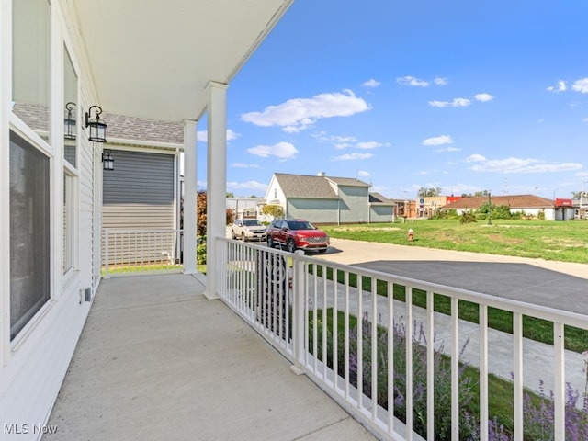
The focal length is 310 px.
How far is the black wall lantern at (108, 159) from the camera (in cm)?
557.4
